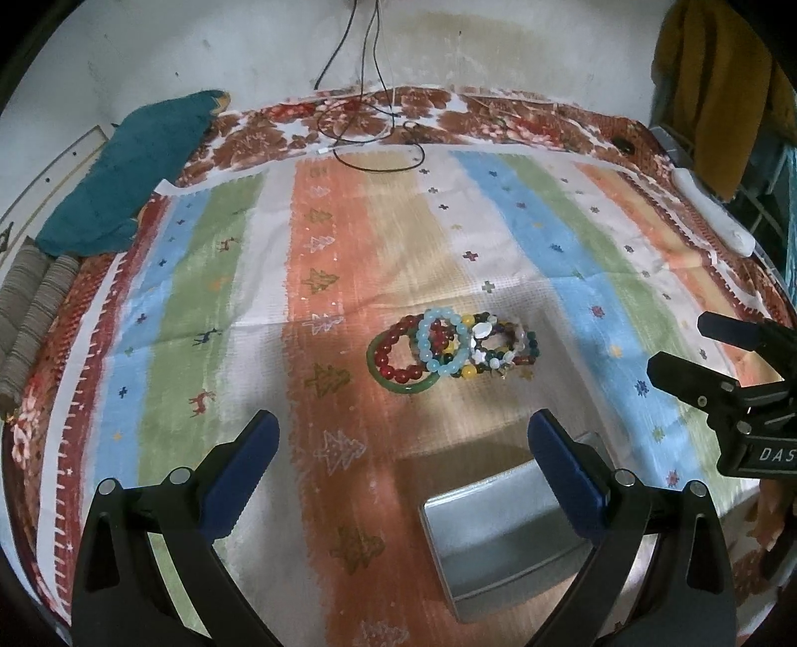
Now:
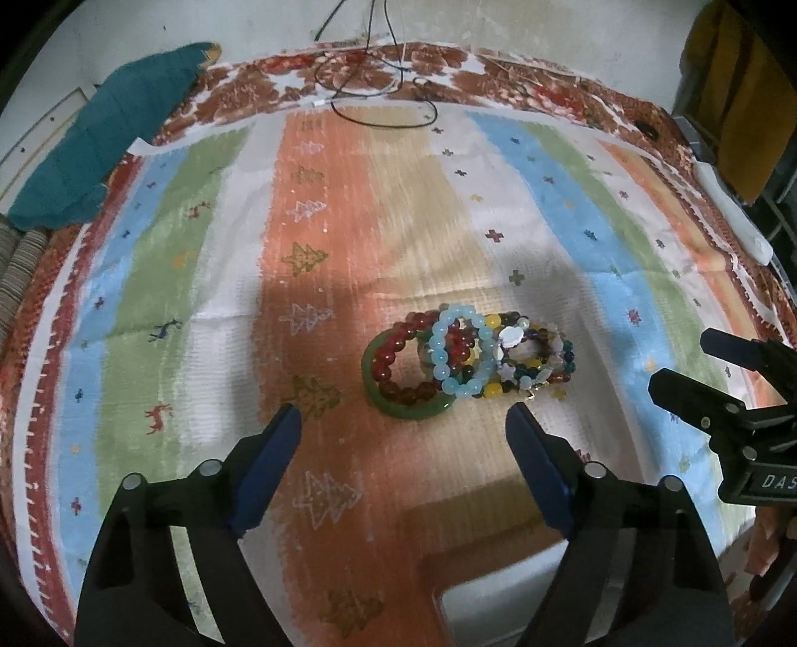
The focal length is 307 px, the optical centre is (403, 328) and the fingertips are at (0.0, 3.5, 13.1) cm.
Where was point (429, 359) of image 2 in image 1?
[417, 349]
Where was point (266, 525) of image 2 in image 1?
[289, 476]
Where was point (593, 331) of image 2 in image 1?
[556, 324]
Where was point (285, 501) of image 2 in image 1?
[306, 454]
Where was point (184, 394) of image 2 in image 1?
[225, 382]
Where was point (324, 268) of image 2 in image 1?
[335, 287]
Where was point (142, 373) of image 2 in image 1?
[187, 369]
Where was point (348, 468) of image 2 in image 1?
[356, 428]
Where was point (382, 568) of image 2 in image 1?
[383, 510]
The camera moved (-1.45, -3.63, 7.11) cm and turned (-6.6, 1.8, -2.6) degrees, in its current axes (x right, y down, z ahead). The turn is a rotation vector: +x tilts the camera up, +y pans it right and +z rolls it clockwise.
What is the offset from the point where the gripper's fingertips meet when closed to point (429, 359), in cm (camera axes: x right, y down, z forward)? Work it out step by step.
In image 1: (417, 349)
Lens distortion: small
Corrected for the turn = (417, 349) rotated by (6.6, -1.8, 2.6) degrees = (407, 314)
Shift in y = 314 − 359 = -45 px
Pixels from centre = 314 − 328 = -14 px
Depth = (focal length × move down − pixels from centre × move ahead) / shift = (307 × (-3.63) − (-14) × 7.11) / (-45) = (-1114.41 − (-99.54)) / (-45) = -1014.87 / (-45) = 22.6 cm
Right of the camera = (x − centre x) × depth / focal length = (429 − 403) × 22.6 / 307 = 1.9 cm
Down from the camera = (y − centre y) × depth / focal length = (359 − 328) × 22.6 / 307 = 2.3 cm
From the fingertips = (right, down, depth) − fingertips = (1.9, 2.3, 22.6) − (0.0, 3.5, 13.1) = (1.9, -1.2, 9.5) cm
Between the fingers? no
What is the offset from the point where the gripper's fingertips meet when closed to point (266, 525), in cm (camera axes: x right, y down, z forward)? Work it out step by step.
In image 1: (289, 476)
Lens distortion: too large to triangulate
Depth by eye ≈ 15.1 cm
Right of the camera ≈ -8.7 cm
Down from the camera ≈ 12.6 cm
From the fingertips = (right, down, depth) − fingertips = (-8.7, 12.6, 15.1) − (0.0, 3.5, 13.1) = (-8.7, 9.1, 2.0) cm
Between the fingers? no
